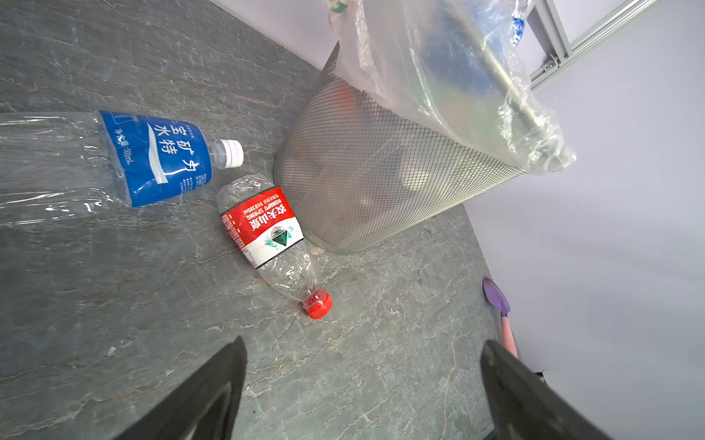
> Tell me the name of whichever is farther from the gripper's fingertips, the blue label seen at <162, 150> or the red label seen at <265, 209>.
blue label
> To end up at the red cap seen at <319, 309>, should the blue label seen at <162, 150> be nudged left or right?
right
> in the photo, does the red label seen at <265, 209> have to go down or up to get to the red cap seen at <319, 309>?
down
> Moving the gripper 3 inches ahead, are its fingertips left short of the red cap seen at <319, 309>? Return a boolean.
true
